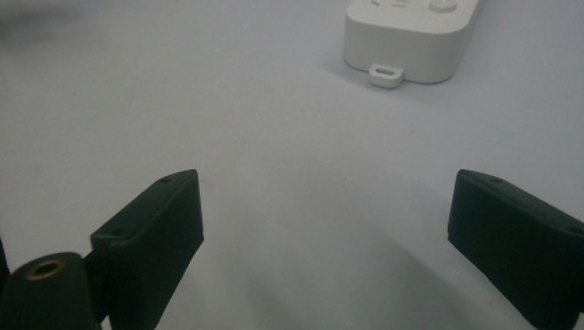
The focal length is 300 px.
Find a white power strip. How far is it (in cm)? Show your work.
Location: (407, 35)
Opposite edges: (345, 44), (464, 44)
Apparent size = 464 - 345 = 119 px
Real size: about 6.4 cm
Depth = focal length * real size / apparent size = 300 * 6.4 / 119 = 16.1 cm
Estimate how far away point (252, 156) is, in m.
0.15
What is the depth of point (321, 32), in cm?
22.3
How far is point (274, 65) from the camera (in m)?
0.20
